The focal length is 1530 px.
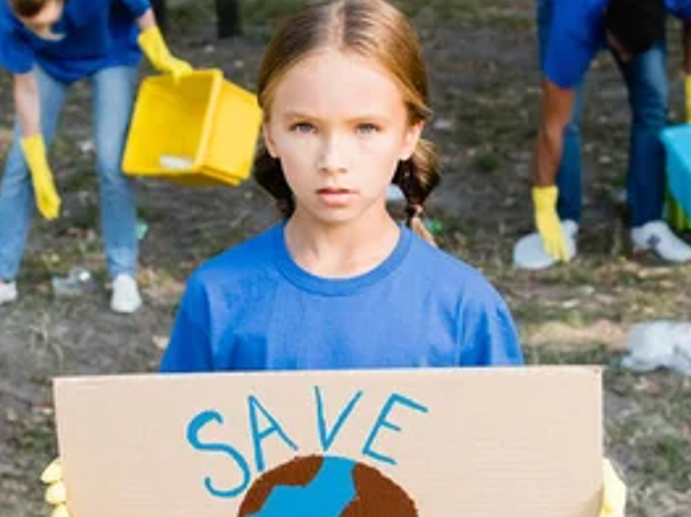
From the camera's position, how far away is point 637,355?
505 centimetres

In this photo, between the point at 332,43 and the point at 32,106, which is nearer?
the point at 332,43

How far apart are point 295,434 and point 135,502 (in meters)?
0.24

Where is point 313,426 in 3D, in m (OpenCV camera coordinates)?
(-0.04, 0.21, 1.88)

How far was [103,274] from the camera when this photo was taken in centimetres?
600

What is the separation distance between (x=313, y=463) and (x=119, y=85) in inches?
146

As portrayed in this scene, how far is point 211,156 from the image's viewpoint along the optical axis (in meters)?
5.53

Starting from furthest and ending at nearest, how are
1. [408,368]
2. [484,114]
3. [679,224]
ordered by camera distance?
[484,114]
[679,224]
[408,368]

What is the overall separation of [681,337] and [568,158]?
1392mm

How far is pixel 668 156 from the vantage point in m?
6.05

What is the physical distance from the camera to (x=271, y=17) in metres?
11.0

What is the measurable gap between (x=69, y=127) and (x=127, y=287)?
2.82 m

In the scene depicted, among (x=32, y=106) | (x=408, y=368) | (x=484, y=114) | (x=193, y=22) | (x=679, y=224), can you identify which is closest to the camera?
(x=408, y=368)

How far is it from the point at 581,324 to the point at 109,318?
1694 mm

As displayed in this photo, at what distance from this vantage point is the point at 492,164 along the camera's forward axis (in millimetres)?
7320

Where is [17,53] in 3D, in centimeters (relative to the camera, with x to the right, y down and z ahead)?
(-111, -69, 516)

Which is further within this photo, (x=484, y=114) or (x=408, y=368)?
(x=484, y=114)

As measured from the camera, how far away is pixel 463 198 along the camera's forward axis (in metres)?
6.91

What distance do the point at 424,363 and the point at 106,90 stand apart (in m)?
3.56

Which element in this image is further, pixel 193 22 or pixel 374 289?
pixel 193 22

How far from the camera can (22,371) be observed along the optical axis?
198 inches

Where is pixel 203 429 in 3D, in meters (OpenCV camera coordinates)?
(-0.18, 0.21, 1.90)

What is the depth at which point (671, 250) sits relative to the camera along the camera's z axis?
6.02m
